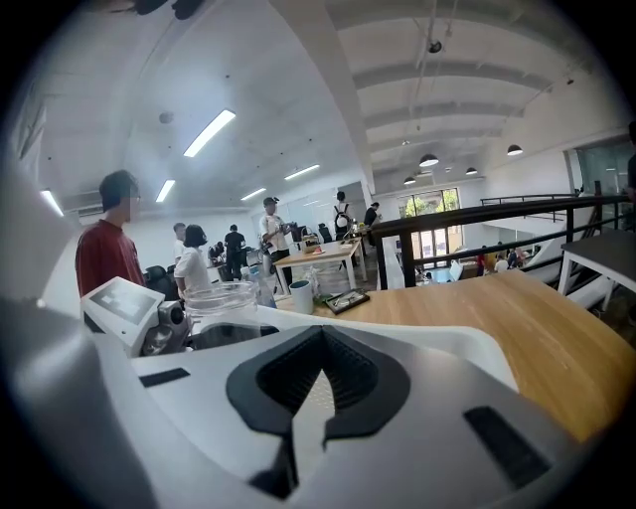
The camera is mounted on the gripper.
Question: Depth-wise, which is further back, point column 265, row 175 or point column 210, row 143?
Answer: point column 265, row 175

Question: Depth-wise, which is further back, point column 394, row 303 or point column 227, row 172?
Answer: point column 227, row 172

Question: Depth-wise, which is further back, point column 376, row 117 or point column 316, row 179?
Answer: point column 316, row 179

